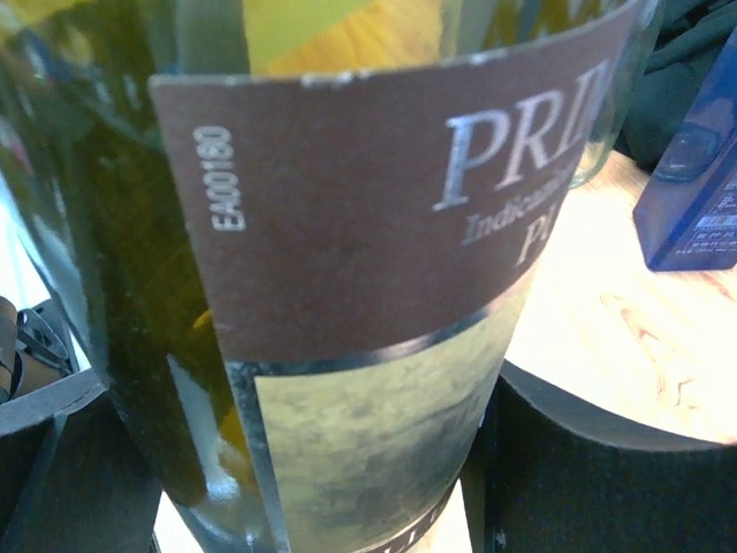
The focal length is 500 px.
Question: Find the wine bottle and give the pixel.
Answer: (335,232)

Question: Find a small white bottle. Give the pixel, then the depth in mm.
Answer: not in view

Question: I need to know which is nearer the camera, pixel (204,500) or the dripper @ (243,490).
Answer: no dripper in this image

